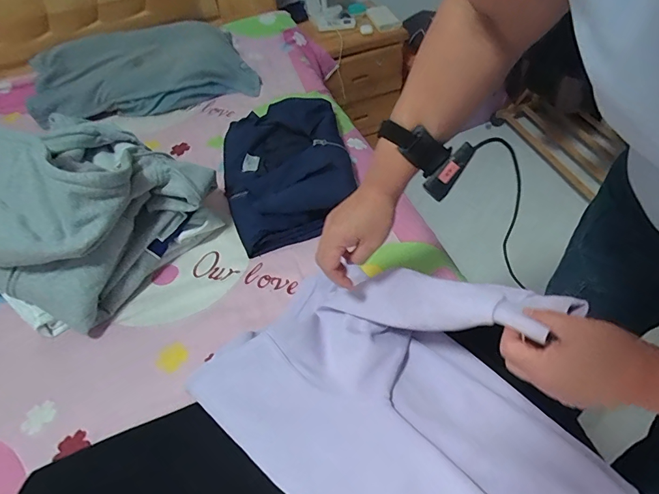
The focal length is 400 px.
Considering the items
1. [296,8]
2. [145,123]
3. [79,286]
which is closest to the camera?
[79,286]

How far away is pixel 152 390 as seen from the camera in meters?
0.60

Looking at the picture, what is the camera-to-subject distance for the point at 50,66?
115.2cm

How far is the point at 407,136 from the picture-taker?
17.22 inches

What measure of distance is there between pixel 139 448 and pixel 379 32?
53.55 inches

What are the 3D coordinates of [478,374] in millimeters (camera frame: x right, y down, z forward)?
(202, 172, 537)

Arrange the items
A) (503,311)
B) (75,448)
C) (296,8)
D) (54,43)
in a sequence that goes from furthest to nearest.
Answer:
(296,8)
(54,43)
(75,448)
(503,311)

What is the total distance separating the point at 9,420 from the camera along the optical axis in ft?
1.96

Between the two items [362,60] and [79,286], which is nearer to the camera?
[79,286]

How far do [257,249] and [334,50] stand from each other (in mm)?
879

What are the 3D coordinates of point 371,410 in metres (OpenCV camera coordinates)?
(0.052, 0.197, 0.484)

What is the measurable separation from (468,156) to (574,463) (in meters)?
0.37

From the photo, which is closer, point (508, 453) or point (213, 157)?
point (508, 453)

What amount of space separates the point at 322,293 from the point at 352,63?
0.98 meters

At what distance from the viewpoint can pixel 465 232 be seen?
136.4 centimetres

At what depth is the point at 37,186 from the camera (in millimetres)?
628

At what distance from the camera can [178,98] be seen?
110.4cm

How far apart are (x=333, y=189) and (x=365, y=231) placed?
32.9 cm

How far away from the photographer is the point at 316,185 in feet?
2.48

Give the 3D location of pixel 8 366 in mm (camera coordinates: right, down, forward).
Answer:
(-521, 195, 682)

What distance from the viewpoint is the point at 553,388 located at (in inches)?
13.30

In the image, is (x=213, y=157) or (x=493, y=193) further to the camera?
(x=493, y=193)

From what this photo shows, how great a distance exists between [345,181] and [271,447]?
495 millimetres
